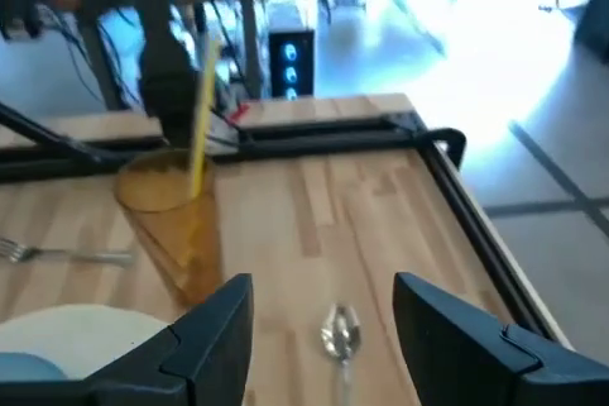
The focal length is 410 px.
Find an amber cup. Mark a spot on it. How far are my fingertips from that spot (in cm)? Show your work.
Where the fingertips would meet: pixel (333, 296), depth ≈ 10.9 cm
Amber cup: pixel (173, 219), depth ≈ 34.2 cm
Ahead = object depth − fingertip depth = 34.2 − 10.9 = 23.3 cm
Right of the fingertips ≈ -11.0 cm
Down from the fingertips ≈ -2.4 cm
Straight-line distance = √(ahead² + right² + down²) = √(23.3² + (-11.0)² + (-2.4)²) = 25.9 cm
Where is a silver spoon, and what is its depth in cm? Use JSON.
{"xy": [341, 340], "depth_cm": 41.2}
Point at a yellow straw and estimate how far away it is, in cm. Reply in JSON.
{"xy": [198, 166], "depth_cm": 37.0}
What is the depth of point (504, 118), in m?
2.330
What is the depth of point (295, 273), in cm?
47.8
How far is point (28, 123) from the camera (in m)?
0.558
